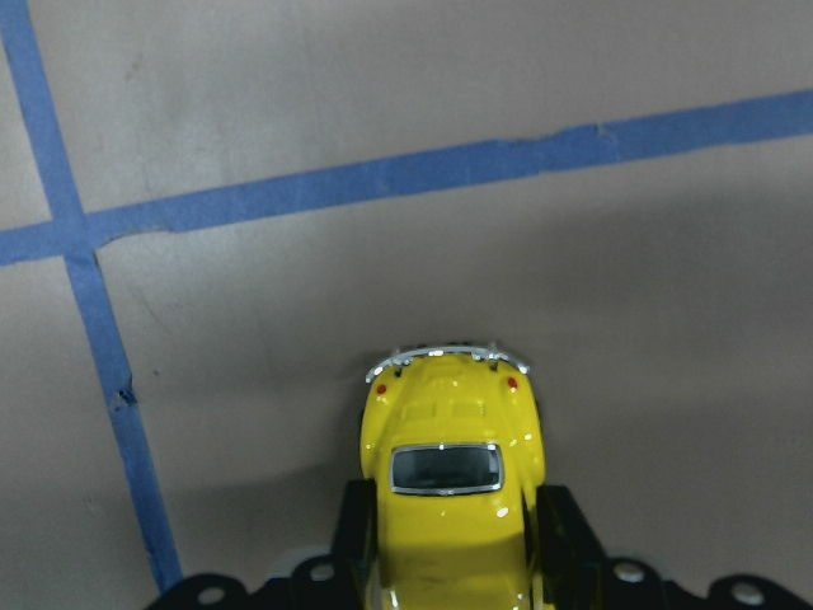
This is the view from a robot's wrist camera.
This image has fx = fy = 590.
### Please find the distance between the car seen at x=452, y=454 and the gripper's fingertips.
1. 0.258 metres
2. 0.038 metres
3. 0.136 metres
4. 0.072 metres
2

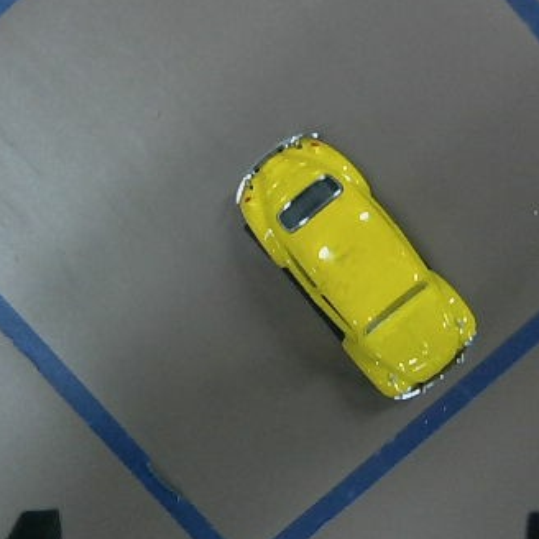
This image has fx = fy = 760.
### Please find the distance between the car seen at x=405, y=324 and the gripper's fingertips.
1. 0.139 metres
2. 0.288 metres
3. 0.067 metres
1

